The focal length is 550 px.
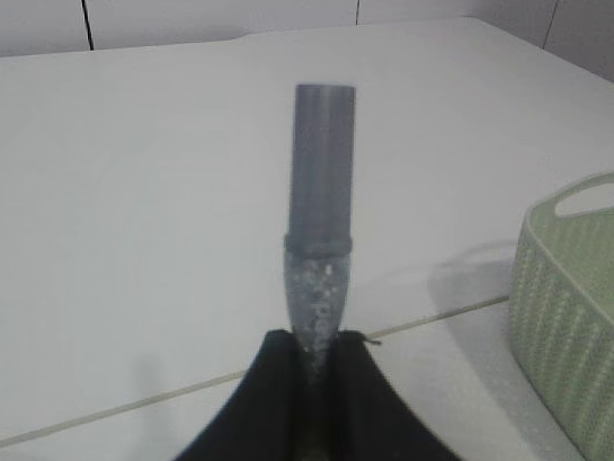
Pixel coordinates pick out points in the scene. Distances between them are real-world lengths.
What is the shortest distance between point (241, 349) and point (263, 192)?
0.18m

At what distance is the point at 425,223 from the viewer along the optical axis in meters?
0.46

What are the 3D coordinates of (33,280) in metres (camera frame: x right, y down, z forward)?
(-0.187, 0.034, 0.381)

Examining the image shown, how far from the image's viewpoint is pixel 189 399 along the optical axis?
311mm

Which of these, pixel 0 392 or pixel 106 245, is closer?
pixel 0 392

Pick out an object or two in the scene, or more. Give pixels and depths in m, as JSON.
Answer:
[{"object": "gray glitter glue tube", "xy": [318, 225], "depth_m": 0.109}]

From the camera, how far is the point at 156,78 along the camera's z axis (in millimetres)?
668

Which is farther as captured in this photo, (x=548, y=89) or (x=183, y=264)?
(x=548, y=89)

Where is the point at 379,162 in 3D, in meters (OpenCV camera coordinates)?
(0.069, -0.065, 0.534)

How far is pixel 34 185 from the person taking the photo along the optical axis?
1.546ft

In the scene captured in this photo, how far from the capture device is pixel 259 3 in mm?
810

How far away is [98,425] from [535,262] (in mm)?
246

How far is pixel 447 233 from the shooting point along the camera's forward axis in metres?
0.45

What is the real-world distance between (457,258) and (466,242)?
0.02 m

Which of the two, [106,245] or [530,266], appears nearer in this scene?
[530,266]

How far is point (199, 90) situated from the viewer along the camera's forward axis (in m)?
0.65

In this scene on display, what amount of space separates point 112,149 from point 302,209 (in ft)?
1.52

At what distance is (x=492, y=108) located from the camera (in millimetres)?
646
